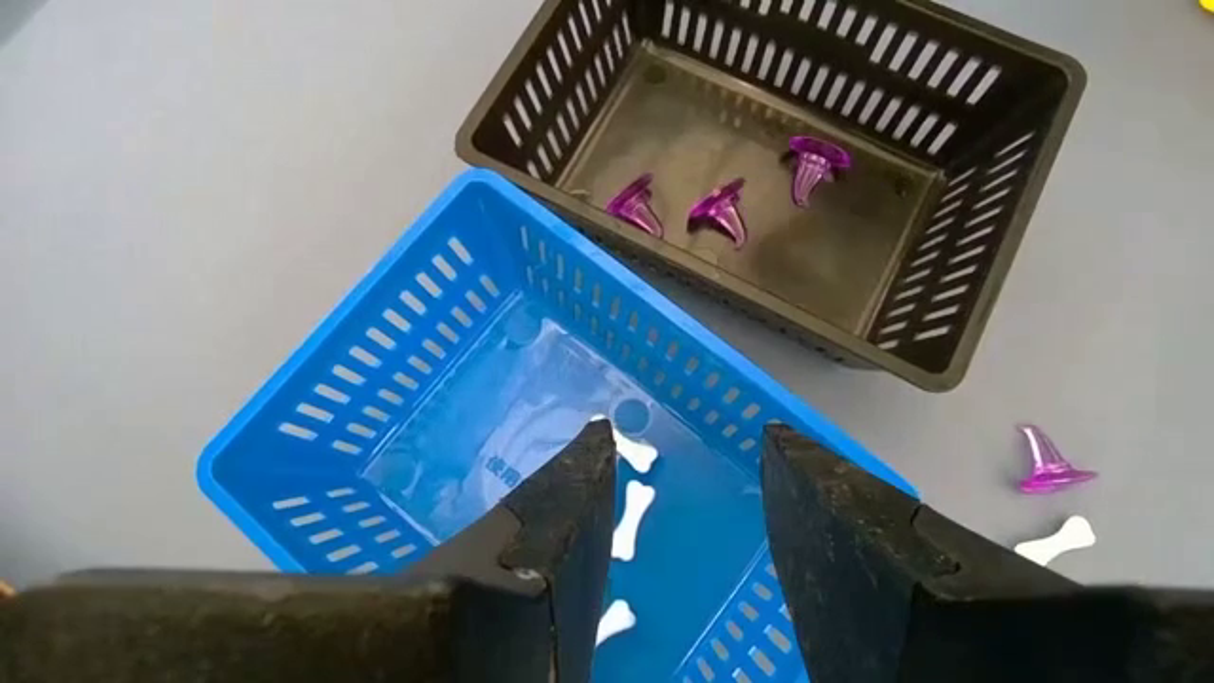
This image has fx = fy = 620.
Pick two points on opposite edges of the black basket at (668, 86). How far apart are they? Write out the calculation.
Real size ≈ 15.7 cm
Edges: (526, 31), (1022, 237)
Apparent size = √((1022 − 526)² + (237 − 31)²) = 537 px
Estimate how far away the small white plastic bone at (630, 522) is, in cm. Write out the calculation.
Real size ≈ 2.5 cm
Edges: (619, 557), (643, 484)
Apparent size = √((643 − 619)² + (557 − 484)²) = 77 px
Distance = focal length × real size / apparent size = 620 × 2.5 / 77 = 20.1 cm
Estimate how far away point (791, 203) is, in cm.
22.9
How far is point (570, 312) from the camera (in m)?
0.207
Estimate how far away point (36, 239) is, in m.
0.235
